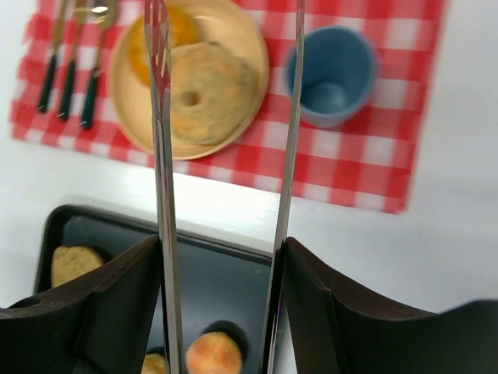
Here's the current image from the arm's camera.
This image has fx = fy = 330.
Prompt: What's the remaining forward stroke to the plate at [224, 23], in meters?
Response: ~0.339 m

